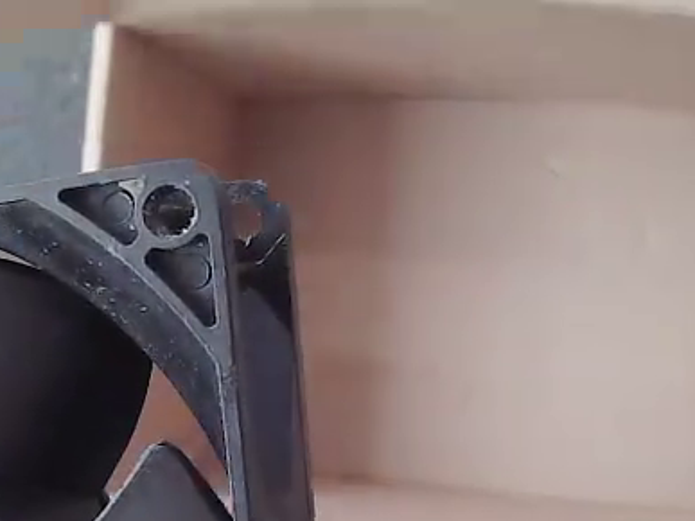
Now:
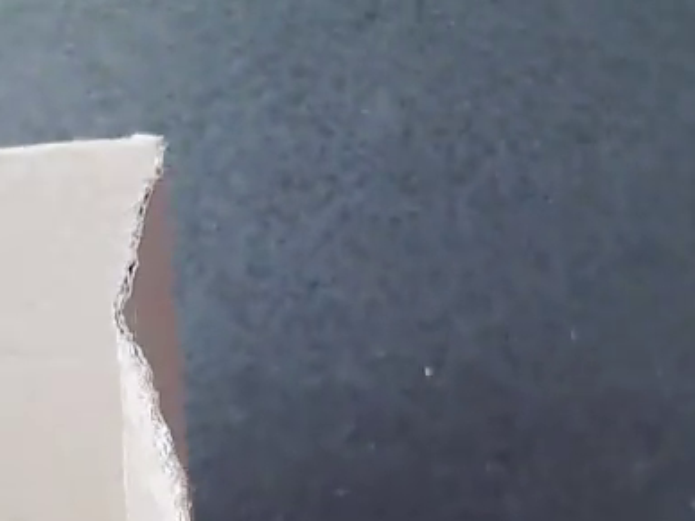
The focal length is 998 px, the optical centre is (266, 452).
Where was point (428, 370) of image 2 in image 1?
out of view
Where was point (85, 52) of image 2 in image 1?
out of view
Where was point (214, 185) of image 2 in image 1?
out of view
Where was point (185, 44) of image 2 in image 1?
out of view
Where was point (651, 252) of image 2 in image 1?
out of view
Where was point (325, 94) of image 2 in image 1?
out of view
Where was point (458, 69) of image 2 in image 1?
out of view
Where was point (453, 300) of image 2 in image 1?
out of view
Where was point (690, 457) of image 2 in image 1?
out of view
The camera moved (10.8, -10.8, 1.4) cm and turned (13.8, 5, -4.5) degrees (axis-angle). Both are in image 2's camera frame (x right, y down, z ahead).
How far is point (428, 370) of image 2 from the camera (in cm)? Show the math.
In image 1: out of view, so can't triangulate
Depth ≈ 29.2 cm
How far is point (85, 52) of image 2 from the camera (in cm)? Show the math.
In image 1: out of view, so can't triangulate
Depth ≈ 35.5 cm
